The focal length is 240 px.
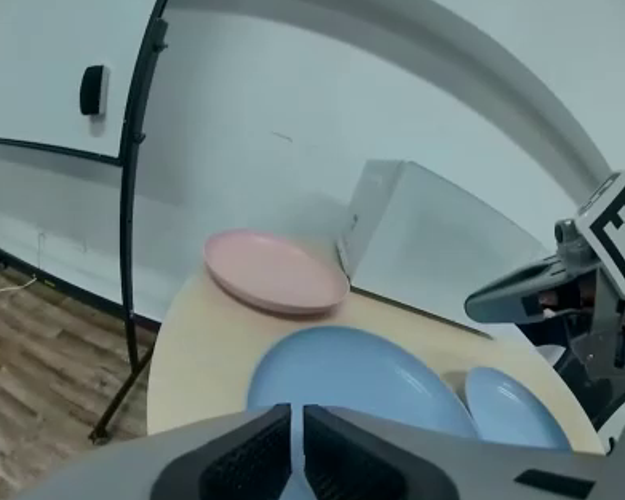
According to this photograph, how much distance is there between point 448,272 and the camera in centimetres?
43.5

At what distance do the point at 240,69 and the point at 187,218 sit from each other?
0.53 m

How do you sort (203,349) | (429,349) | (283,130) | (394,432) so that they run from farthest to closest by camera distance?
1. (283,130)
2. (429,349)
3. (203,349)
4. (394,432)

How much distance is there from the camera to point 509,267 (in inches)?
16.89

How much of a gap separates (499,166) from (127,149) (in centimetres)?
111.8

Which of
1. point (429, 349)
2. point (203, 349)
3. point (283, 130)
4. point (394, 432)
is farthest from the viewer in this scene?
point (283, 130)

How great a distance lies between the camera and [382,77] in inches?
26.50

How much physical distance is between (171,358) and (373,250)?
34.9cm

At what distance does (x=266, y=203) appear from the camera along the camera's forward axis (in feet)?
2.65

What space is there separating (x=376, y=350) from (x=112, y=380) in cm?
101.7

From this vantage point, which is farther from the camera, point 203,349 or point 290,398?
point 203,349

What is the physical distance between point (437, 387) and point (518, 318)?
13.3cm

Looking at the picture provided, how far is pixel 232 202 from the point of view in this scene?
2.633ft

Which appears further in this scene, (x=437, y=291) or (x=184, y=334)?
(x=437, y=291)

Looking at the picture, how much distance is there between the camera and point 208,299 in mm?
288

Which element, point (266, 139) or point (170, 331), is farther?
point (266, 139)

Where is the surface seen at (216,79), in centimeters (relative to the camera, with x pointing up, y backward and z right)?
(54.8, -66.5, -28.9)

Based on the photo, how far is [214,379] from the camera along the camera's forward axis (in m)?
0.19

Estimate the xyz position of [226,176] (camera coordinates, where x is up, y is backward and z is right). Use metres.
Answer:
(0.250, -0.773, -0.283)

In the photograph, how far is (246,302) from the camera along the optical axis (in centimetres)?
30.9

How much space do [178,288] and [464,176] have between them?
117.1 centimetres

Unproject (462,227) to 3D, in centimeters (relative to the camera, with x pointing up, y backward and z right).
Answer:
(4.6, -40.4, 27.0)

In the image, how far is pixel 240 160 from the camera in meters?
0.76
